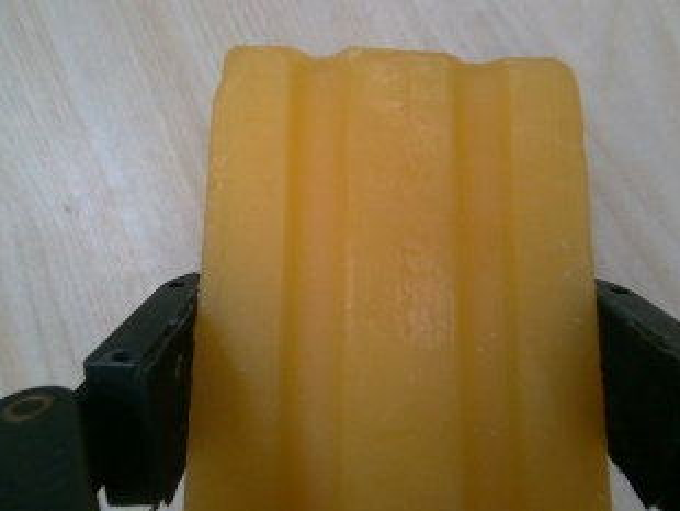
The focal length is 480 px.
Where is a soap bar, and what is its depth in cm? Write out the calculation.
Position in the image: (393, 242)
Edges: (202, 286), (593, 286)
Size in the image = 593 − 202 = 391 px
Actual size ≈ 6.5 cm
Depth = focal length × actual size / size in the image = 480 × 6.5 / 391 = 8.0 cm
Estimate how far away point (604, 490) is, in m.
0.07
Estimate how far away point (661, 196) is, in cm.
12.5
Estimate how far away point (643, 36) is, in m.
0.13
